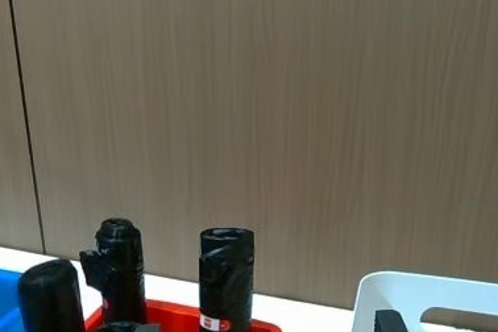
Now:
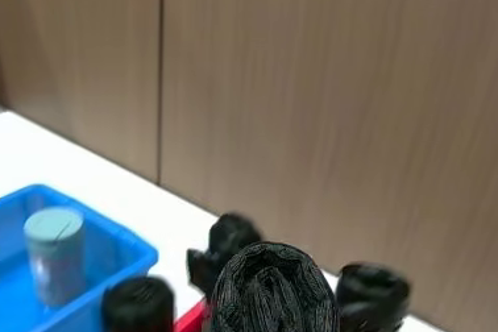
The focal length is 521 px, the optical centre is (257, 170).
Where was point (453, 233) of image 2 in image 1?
[293, 218]
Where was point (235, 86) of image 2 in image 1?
[99, 146]
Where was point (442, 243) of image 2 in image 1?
[287, 228]
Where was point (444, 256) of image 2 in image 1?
[292, 238]
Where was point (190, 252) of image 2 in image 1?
[83, 254]
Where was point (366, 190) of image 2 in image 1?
[222, 203]
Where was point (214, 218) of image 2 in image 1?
hidden
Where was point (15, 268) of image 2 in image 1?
out of view
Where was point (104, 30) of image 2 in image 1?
out of view
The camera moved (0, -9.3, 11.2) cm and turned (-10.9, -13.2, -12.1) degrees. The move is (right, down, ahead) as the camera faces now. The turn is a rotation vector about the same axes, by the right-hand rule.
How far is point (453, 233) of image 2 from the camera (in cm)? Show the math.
Same point in image 1: (293, 218)
Lens distortion: small
With the camera's turn undone = (293, 218) rotated by (10.9, 13.2, 12.1) degrees = (416, 139)
Disparity in y = 139 - 233 = -94 px
Pixels from centre = 139 - 170 = -31 px
Depth = (focal length * move down - pixels from centre * move ahead) / disparity = (521 * (-9.3) - (-31) * 11.2) / (-94) = (-4845.3 - (-347.2)) / (-94) = -4498.1 / (-94) = 47.9 cm
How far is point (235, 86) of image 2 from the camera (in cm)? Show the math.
Same point in image 1: (99, 146)
Lens distortion: small
With the camera's turn undone = (99, 146) rotated by (10.9, 13.2, 12.1) degrees = (239, 28)
Disparity in y = 28 - 86 = -58 px
Pixels from centre = 28 - 170 = -142 px
Depth = (focal length * move down - pixels from centre * move ahead) / disparity = (521 * (-9.3) - (-142) * 11.2) / (-58) = (-4845.3 - (-1590.4)) / (-58) = -3254.9 / (-58) = 56.1 cm
